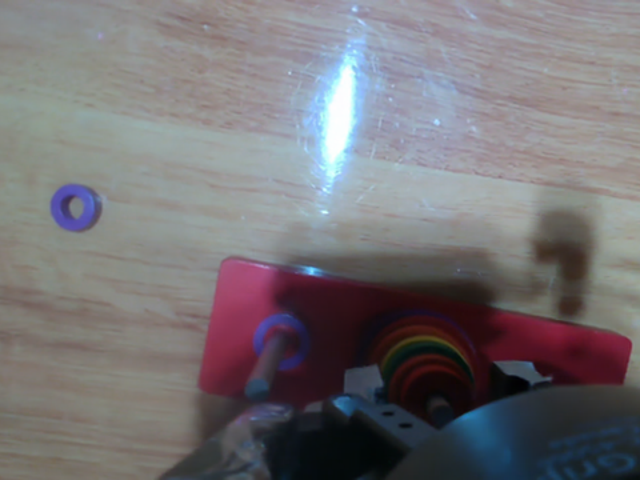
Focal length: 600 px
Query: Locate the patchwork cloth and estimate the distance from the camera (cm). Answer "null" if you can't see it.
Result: null
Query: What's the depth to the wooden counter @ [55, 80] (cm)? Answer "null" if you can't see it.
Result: 26.3
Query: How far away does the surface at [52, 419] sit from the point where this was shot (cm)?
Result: 27.4
